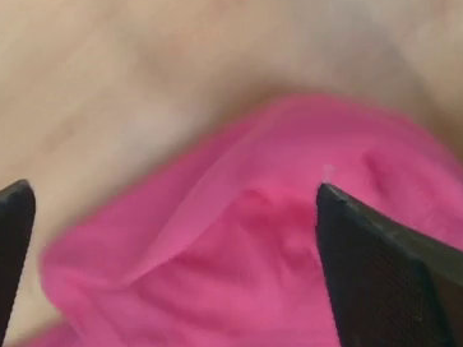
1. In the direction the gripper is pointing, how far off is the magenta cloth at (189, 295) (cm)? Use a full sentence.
Projected onto the approach axis, the distance from the fingertips to the magenta cloth at (189, 295) comes to 3.5 centimetres.
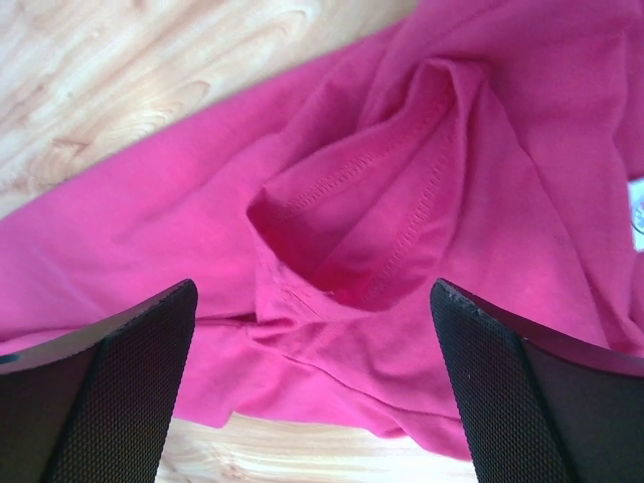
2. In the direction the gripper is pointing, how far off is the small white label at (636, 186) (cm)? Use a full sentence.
Projected onto the approach axis, the distance from the fingertips to the small white label at (636, 186) comes to 2.4 centimetres.
